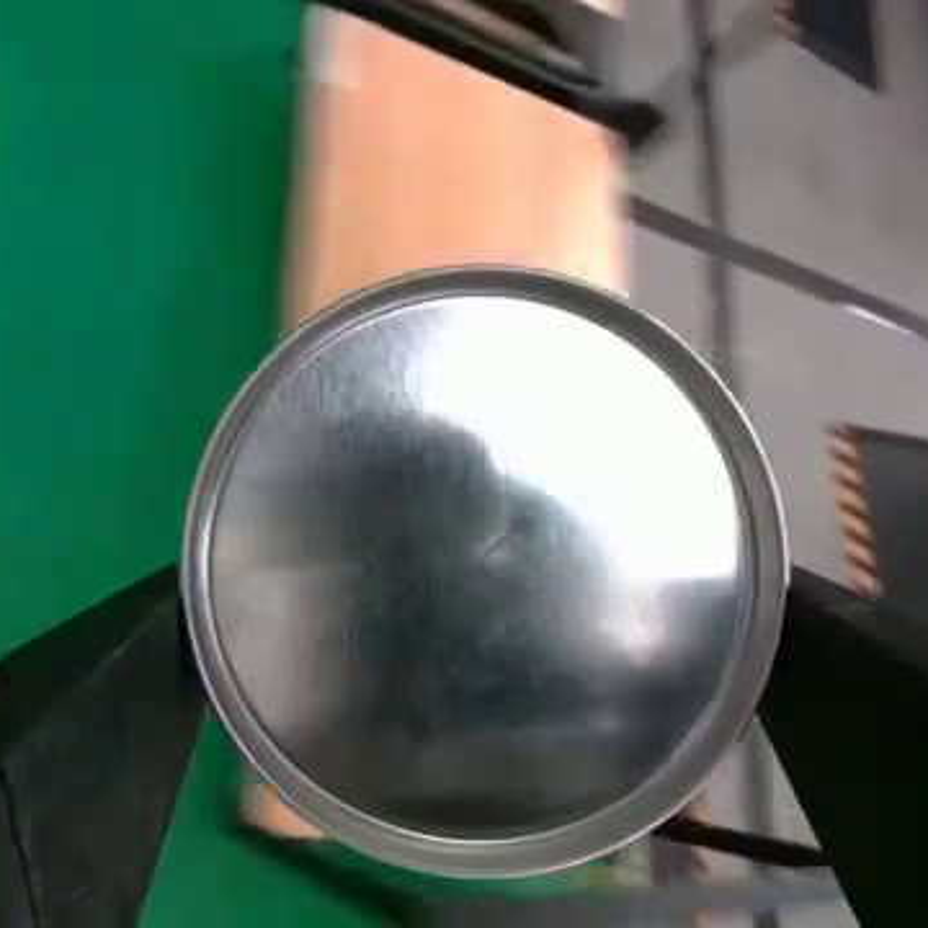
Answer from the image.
- the can measured width: 6.6 centimetres
- the can distance from lens: 9.4 centimetres
